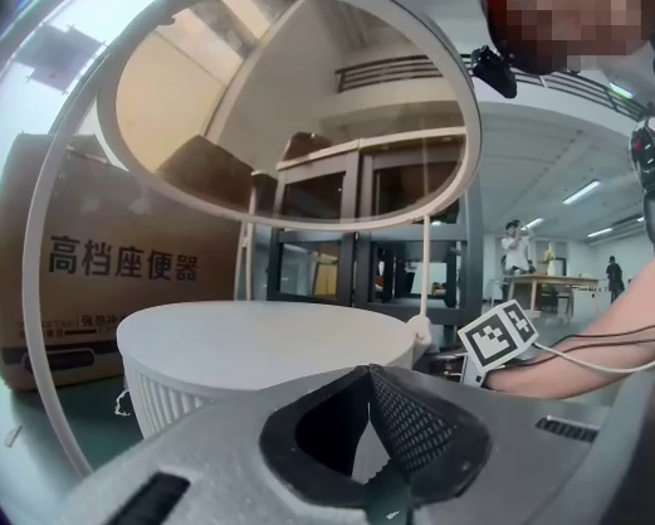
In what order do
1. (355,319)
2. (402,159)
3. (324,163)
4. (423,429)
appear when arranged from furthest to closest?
(324,163)
(402,159)
(355,319)
(423,429)

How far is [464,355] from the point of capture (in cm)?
20.1

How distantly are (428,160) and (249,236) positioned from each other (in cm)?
84.5

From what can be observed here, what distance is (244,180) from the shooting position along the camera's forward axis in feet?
2.35

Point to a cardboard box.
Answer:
(117, 290)

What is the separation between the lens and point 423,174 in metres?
0.59

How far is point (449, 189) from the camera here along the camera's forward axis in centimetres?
28.4

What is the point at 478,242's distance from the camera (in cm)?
44.5

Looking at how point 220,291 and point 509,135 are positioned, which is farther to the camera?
point 509,135

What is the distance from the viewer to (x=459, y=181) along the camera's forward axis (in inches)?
9.46

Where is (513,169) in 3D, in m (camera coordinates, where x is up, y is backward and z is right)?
(1.829, -2.324, 3.367)

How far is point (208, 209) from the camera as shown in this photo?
1.664 ft

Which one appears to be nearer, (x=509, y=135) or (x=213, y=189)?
(x=213, y=189)

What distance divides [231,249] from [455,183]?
69.1 cm

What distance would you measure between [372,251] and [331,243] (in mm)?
176

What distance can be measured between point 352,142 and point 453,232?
19.56 inches

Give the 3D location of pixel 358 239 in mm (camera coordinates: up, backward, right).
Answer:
(77, -628, 104)

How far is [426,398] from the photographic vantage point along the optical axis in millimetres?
60
